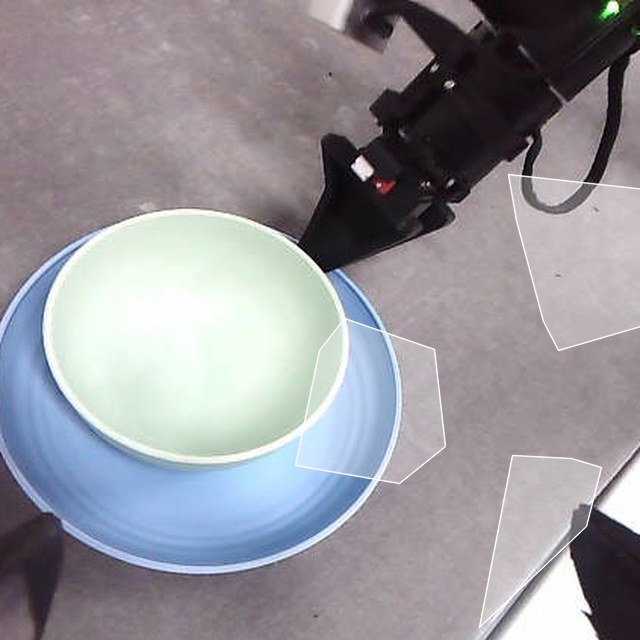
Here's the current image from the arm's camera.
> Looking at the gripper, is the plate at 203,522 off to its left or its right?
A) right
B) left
B)
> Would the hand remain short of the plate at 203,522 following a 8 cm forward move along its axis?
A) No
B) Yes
B)
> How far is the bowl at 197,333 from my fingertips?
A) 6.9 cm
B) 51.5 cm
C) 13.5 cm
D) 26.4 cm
D)
